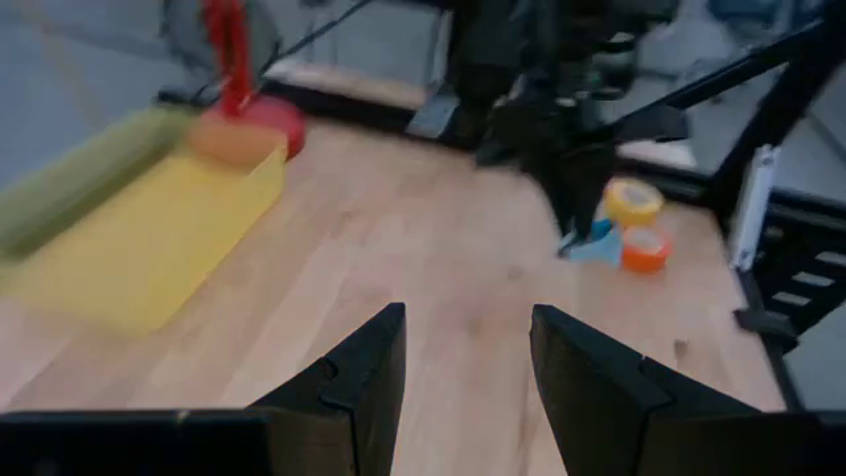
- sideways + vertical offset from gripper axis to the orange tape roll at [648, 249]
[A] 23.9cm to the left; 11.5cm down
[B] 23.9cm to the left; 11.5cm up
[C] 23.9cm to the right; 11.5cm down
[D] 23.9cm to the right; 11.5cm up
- [C]
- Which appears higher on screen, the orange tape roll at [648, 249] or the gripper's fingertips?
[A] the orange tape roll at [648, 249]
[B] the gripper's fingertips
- [A]
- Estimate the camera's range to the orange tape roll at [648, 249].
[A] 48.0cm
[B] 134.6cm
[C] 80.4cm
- [A]
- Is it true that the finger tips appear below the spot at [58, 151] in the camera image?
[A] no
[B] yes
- [B]
